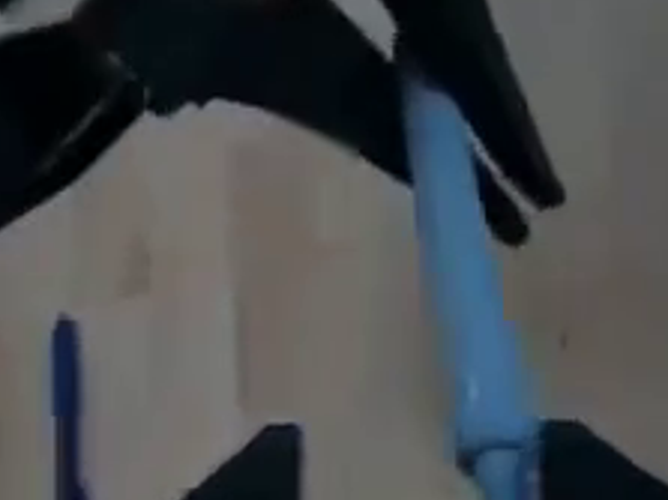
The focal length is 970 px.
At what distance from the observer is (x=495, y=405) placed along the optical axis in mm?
103

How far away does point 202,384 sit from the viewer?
448 millimetres

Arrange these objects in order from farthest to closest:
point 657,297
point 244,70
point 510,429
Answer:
point 657,297, point 244,70, point 510,429

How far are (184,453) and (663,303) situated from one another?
0.717 feet

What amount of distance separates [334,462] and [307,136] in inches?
6.02

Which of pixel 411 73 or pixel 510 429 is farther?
pixel 411 73

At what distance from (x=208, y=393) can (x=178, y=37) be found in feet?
0.917

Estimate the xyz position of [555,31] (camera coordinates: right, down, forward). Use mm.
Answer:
(100, -98, 446)

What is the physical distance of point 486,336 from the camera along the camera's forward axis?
0.112 m

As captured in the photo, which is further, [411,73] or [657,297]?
[657,297]

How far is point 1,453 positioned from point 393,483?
19.4cm

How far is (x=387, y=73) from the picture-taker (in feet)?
0.649

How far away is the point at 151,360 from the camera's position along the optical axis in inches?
18.02

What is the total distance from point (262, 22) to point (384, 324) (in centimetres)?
25.8

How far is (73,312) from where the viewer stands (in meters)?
0.476

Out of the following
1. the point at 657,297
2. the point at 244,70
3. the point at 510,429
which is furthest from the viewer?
the point at 657,297

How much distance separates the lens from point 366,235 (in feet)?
1.459

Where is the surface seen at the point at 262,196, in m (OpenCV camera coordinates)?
(-0.034, -0.025, 0.464)

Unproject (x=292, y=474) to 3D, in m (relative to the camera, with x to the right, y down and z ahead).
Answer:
(-0.004, 0.020, 0.087)

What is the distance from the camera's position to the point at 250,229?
0.462 meters

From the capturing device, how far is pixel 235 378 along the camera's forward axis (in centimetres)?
44.4

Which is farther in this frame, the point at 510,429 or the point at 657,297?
the point at 657,297

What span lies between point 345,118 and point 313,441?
253 millimetres
